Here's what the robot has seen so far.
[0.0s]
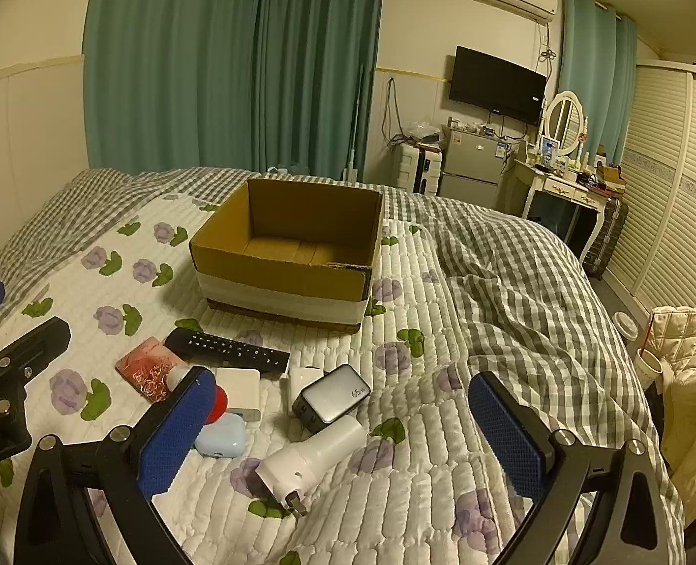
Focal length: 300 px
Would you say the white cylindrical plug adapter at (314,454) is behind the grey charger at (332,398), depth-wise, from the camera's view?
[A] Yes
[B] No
[B] No
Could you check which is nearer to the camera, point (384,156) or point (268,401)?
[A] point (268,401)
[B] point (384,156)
[A] point (268,401)
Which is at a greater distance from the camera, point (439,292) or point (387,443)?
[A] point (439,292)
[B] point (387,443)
[A] point (439,292)
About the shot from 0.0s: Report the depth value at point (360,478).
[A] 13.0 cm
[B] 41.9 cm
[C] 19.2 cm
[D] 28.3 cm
[C] 19.2 cm
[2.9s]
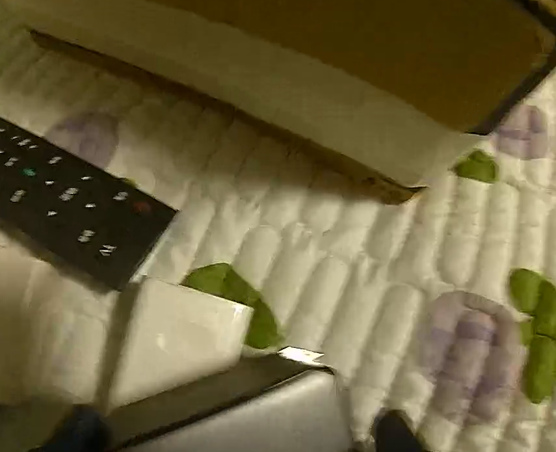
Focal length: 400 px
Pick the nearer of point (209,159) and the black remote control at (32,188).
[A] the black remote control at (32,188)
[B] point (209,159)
[A] the black remote control at (32,188)
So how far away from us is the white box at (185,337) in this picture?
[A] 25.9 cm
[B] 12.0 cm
[B] 12.0 cm
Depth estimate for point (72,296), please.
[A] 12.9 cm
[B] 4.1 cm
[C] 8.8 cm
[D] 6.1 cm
[A] 12.9 cm
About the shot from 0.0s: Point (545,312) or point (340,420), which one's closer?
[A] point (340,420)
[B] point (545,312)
[A] point (340,420)
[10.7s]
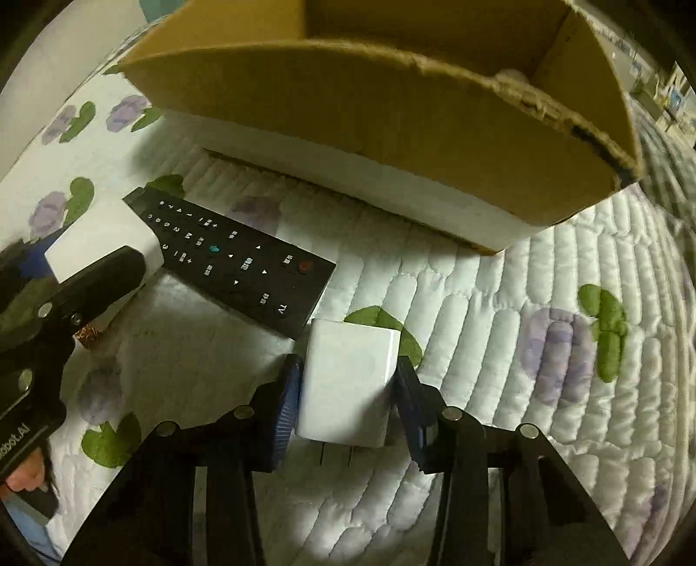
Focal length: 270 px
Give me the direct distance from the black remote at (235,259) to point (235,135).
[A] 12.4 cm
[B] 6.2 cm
[B] 6.2 cm
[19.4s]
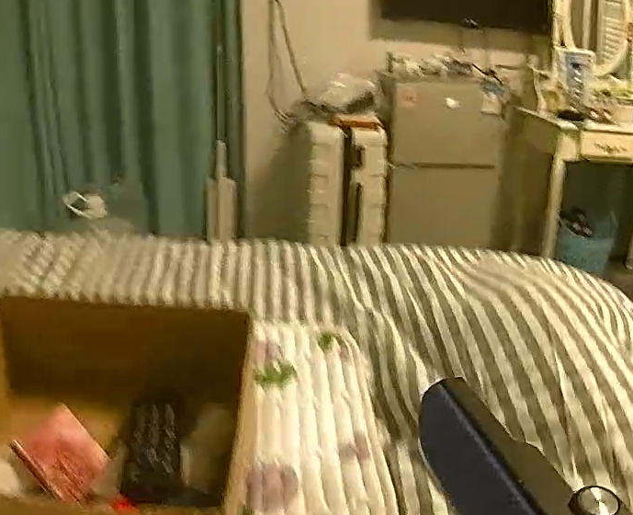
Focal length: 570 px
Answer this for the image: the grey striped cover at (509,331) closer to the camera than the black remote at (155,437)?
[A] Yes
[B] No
[B] No
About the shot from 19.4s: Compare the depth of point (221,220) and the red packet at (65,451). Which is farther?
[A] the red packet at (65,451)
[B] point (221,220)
[B] point (221,220)
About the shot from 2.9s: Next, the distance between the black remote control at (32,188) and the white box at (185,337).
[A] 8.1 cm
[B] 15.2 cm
[A] 8.1 cm
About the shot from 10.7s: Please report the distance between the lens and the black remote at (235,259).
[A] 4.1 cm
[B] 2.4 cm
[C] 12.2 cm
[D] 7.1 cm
[C] 12.2 cm
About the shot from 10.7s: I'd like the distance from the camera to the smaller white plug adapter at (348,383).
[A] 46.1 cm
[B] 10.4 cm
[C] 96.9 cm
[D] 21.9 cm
[B] 10.4 cm
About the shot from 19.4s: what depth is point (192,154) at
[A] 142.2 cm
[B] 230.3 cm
[B] 230.3 cm
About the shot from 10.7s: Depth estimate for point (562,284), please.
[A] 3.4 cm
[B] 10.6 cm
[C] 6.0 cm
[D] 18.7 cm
[B] 10.6 cm
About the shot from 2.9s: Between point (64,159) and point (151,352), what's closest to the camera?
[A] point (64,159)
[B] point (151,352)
[B] point (151,352)
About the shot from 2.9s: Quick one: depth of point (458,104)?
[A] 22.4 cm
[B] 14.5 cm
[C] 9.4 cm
[C] 9.4 cm
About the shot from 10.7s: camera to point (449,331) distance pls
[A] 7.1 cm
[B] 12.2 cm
[B] 12.2 cm
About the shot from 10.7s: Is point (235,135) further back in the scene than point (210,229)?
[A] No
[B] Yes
[A] No
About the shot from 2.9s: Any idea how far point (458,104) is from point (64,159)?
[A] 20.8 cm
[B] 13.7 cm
[B] 13.7 cm
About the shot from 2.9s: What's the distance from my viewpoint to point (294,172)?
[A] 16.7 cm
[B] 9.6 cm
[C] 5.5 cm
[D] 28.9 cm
[A] 16.7 cm
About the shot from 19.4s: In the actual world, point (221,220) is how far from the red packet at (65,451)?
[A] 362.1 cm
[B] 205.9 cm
[B] 205.9 cm
